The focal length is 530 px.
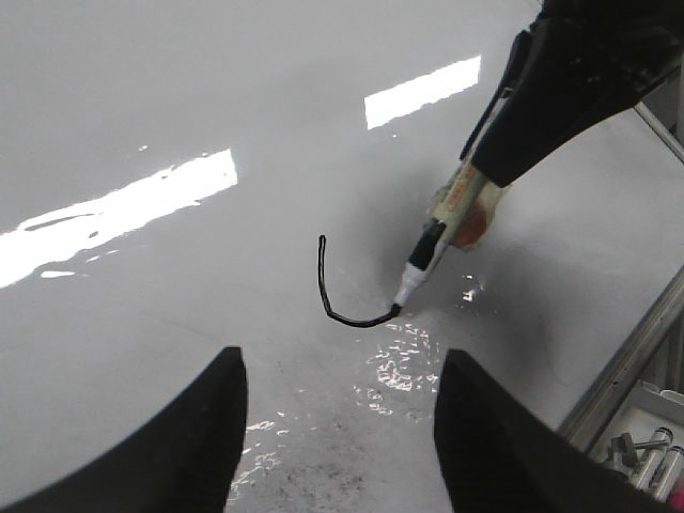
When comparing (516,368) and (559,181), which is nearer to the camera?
(516,368)

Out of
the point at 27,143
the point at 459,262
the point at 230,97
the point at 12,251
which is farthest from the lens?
the point at 459,262

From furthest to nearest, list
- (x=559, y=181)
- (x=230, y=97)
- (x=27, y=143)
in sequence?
(x=559, y=181)
(x=230, y=97)
(x=27, y=143)

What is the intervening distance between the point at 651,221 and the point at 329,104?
0.31 m

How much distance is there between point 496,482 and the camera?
0.08m

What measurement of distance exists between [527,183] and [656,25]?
205mm

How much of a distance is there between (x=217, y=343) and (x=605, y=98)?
201mm

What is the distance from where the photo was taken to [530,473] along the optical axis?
0.07 m

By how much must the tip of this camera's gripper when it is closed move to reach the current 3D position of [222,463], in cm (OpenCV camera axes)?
(-2.1, 0.8, -2.1)

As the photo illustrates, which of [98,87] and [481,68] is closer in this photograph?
[98,87]

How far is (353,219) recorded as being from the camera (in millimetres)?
310

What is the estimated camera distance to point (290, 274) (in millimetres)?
273

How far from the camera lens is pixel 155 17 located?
305 mm

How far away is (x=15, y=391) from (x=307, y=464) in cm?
11.9

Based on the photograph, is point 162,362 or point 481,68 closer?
point 162,362

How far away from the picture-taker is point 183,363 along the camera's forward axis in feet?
0.75

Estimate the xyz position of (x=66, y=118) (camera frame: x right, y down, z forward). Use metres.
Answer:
(-0.131, -0.056, 0.253)

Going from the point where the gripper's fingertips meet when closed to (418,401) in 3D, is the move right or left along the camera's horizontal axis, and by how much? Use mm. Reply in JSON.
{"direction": "right", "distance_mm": 39}

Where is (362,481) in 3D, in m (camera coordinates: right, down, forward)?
(0.009, 0.111, 0.239)

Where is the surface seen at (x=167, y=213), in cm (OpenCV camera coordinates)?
(-8.5, -1.1, 25.7)

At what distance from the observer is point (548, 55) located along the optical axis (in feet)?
0.76

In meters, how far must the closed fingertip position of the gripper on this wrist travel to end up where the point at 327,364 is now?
0.14

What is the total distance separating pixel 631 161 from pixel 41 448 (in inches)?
19.91

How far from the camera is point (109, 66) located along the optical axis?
0.908 ft

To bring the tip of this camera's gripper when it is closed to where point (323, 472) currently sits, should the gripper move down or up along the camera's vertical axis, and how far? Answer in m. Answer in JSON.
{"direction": "down", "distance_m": 0.071}

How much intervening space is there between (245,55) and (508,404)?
0.29 metres

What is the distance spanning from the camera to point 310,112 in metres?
0.33
